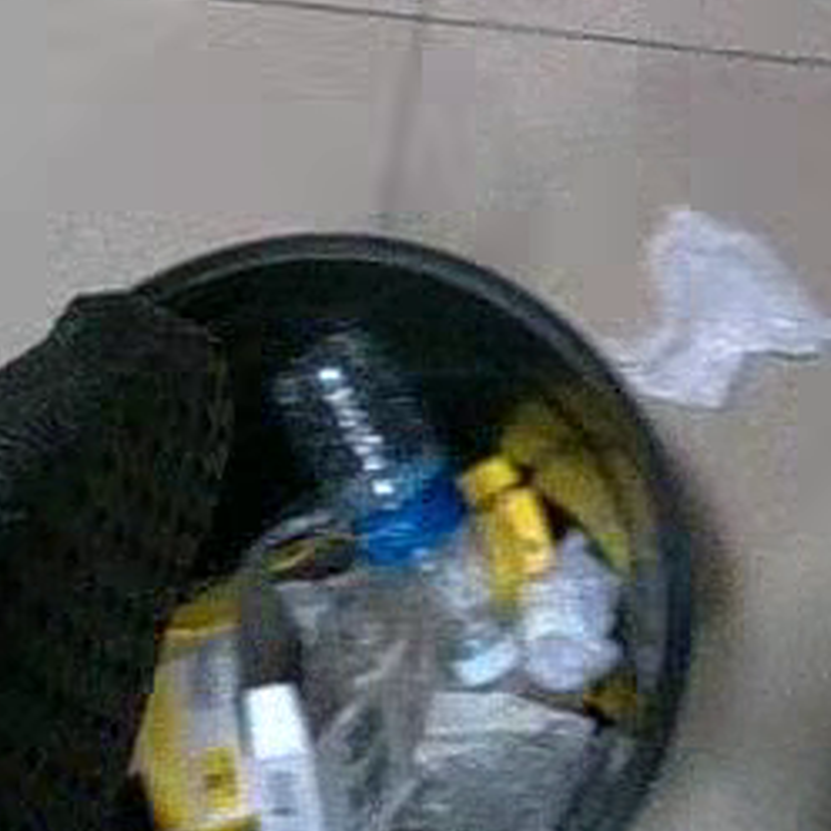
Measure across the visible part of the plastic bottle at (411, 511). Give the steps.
True span ≈ 15.6 cm
Opposite edges: (311, 349), (508, 668)
Apparent span = √((508 − 311)² + (668 − 349)²) = 375 px
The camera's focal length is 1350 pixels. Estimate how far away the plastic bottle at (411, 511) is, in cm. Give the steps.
Depth = focal length × true span / apparent span = 1350 × 15.6 / 375 = 56.2 cm
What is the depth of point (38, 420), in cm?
7.7
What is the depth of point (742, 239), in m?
0.765
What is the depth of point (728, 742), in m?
0.669
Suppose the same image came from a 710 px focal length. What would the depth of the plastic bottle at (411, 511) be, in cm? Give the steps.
Depth = focal length × true span / apparent span = 710 × 15.6 / 375 = 29.5 cm
